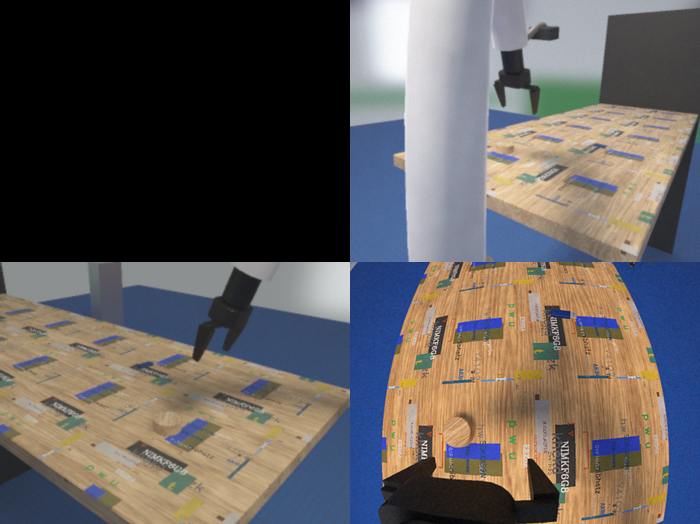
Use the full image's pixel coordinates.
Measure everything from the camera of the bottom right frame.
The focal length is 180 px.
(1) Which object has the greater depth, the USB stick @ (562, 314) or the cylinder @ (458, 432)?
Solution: USB stick
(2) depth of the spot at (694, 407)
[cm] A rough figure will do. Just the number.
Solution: 110
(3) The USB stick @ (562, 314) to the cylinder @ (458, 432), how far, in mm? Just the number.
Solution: 270
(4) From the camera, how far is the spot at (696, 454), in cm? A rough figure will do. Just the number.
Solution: 99
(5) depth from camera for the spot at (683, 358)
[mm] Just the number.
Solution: 1229
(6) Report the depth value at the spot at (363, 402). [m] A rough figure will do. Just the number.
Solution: 1.21
